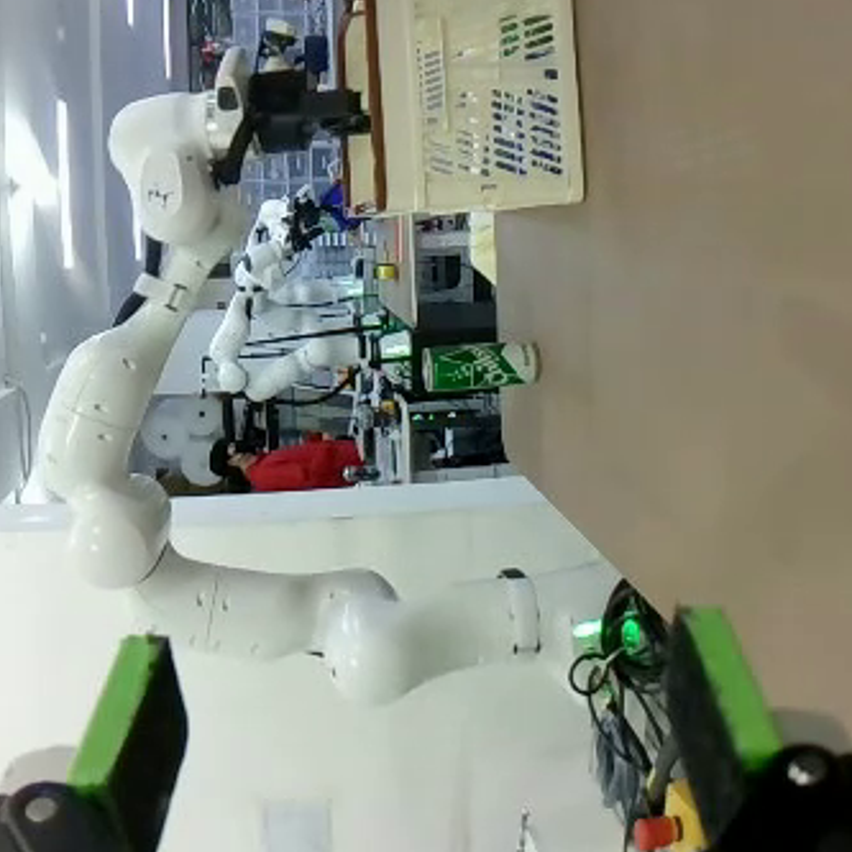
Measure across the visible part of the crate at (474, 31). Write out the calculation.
True size ≈ 17.5 cm
Edge pixels: (383, 84), (575, 74)
Size in the image = √((575 - 383)² + (84 - 74)²) = 192 px
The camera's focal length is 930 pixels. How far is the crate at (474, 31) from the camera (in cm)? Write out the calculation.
Depth = focal length · true size / size in the image = 930 · 17.5 / 192 = 84.8 cm
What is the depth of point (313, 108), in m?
0.947
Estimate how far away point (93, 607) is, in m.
1.513
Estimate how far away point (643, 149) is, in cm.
70.1
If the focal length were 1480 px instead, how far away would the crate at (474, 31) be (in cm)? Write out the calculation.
Depth = focal length · true size / size in the image = 1480 · 17.5 / 192 = 134.9 cm
